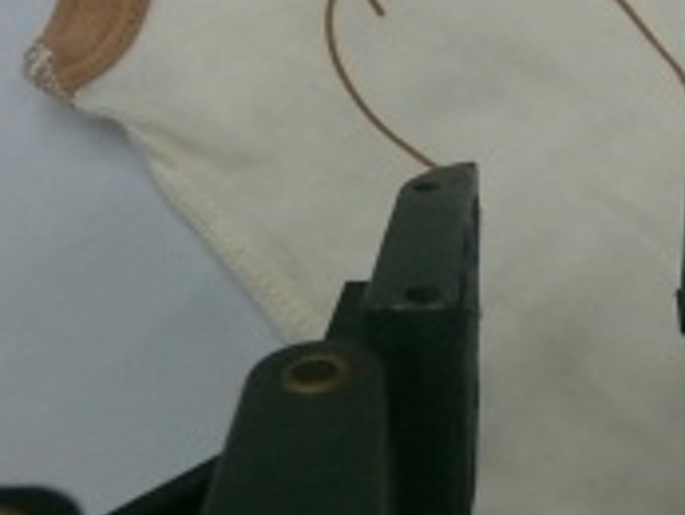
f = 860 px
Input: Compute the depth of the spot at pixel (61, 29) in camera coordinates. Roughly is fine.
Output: 7 inches
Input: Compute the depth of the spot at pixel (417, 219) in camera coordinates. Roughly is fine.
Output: 4 inches
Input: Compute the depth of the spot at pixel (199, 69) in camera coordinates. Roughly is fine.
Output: 7 inches
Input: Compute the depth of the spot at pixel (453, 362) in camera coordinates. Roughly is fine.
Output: 3 inches
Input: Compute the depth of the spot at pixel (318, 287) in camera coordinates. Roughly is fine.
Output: 6 inches
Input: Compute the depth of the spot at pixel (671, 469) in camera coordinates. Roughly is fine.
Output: 5 inches
